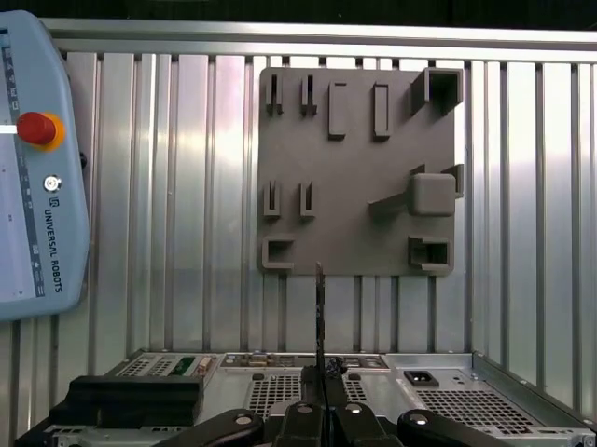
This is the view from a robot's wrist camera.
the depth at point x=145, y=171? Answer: Approximately 15.3 inches.
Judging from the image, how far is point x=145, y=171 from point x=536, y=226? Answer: Approximately 16.6 inches.
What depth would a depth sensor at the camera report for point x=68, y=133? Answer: Approximately 13.7 inches.
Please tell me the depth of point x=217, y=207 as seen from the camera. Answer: Approximately 15.3 inches.
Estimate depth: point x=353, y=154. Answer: Approximately 15.2 inches.
